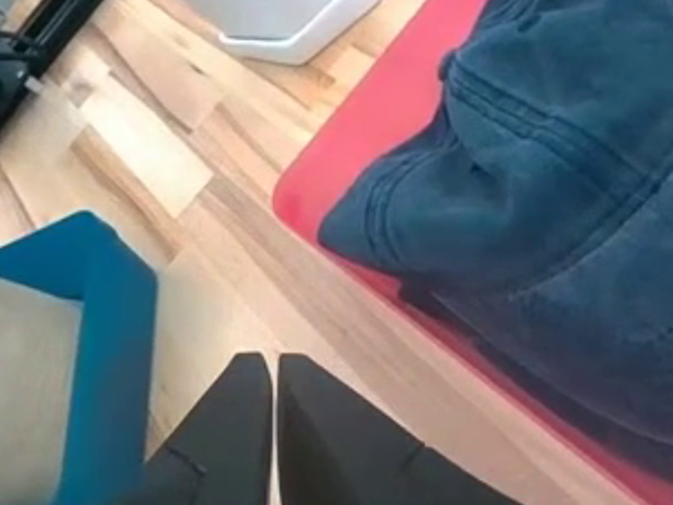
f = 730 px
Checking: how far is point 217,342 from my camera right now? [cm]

It's roughly 43.1cm from the lens.

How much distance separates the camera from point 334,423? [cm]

8.2cm, roughly.

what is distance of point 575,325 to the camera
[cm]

Point 575,325 sits about 26.3cm away.

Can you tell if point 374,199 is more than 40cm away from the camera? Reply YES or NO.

NO

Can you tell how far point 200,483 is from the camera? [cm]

Its depth is about 6.4cm.

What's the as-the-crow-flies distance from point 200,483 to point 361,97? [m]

Around 0.314m.

